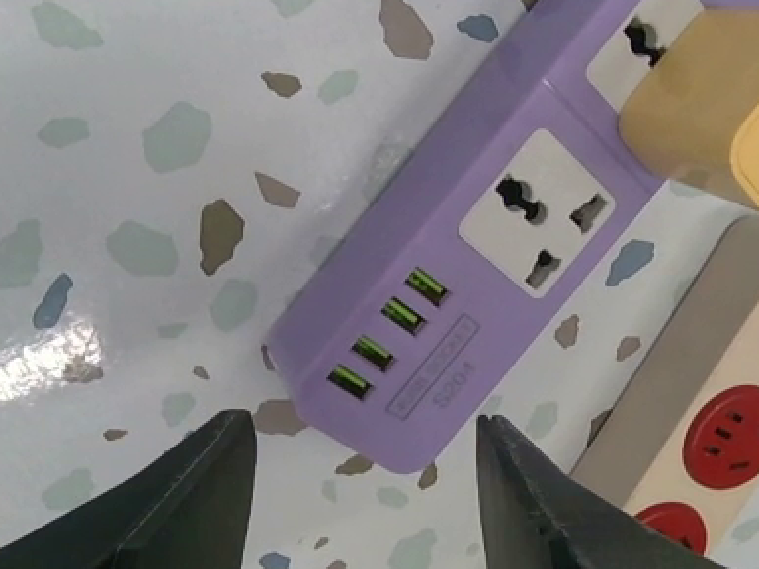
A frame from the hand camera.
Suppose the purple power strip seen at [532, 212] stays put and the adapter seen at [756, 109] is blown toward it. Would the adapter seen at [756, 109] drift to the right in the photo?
no
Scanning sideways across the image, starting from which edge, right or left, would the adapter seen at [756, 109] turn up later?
left
